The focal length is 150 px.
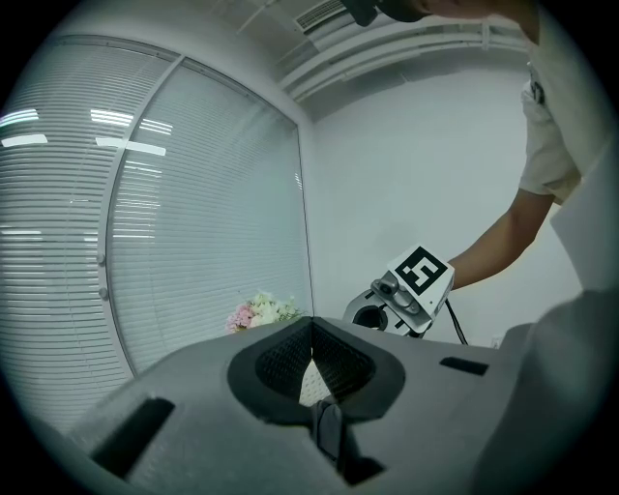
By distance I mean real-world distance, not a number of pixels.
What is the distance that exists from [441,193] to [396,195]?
33.5 centimetres

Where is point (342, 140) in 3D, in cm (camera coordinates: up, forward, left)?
(100.8, 119.7, -31.1)

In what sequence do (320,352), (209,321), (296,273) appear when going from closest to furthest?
(320,352), (209,321), (296,273)

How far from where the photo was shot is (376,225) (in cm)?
103.5

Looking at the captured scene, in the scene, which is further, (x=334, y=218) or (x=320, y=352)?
(x=334, y=218)

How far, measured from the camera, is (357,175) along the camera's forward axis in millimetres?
1124

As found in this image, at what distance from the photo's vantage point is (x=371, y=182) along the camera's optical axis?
1.062 meters

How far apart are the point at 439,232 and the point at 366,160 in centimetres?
80.7

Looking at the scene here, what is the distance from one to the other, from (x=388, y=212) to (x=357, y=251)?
382mm

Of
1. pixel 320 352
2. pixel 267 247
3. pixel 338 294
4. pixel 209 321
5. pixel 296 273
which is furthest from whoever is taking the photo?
pixel 338 294

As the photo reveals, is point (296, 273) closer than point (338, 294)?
Yes

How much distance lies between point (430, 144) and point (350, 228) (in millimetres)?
957

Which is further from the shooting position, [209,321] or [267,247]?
[267,247]

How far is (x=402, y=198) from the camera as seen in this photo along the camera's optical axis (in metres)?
0.940

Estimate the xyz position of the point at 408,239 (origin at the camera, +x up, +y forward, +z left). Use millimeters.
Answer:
(48, 915, -693)

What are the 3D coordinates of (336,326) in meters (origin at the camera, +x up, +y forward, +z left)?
(-0.052, 0.086, -0.017)

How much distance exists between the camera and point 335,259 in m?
1.194

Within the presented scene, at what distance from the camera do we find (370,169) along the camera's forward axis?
1.064 m

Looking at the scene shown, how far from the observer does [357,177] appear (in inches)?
44.22

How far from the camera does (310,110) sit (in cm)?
139.0

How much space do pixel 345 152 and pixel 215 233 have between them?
1249 mm

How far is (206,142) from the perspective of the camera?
54.1 cm

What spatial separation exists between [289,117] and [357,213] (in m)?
1.049
